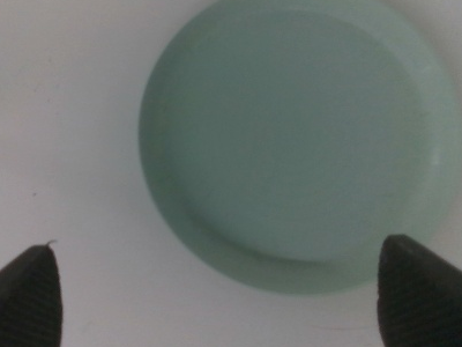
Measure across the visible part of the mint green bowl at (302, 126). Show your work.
Physical size ~ 18.7 cm
Edges: (172, 228), (425, 43)
Size in the image = sqrt((425 - 172)**2 + (228 - 43)**2) = 313 px
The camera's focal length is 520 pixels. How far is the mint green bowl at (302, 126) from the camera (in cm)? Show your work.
Depth = focal length * physical size / size in the image = 520 * 18.7 / 313 = 31.1 cm
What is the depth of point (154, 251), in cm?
31.1
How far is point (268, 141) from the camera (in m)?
0.316
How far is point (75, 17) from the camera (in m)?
0.332
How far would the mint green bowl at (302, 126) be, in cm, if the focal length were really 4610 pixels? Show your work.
Depth = focal length * physical size / size in the image = 4610 * 18.7 / 313 = 275.4 cm
